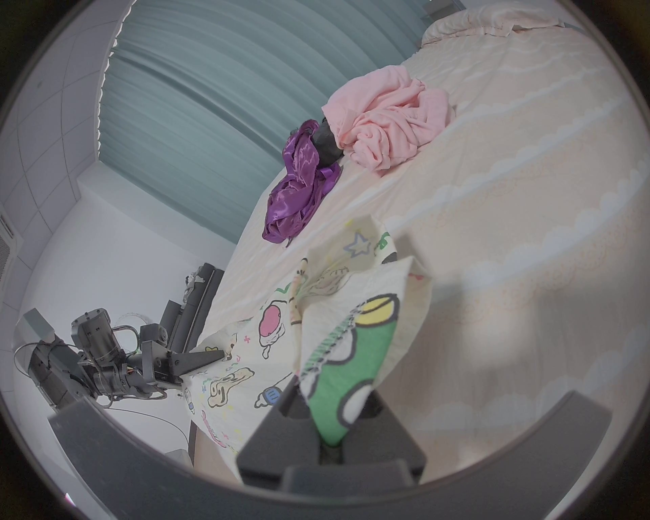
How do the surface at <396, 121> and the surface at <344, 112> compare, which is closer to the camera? The surface at <396, 121> is the nearer one.
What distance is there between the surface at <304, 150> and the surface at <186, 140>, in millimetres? approx 1811mm
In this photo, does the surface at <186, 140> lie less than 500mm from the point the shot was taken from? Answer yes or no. no
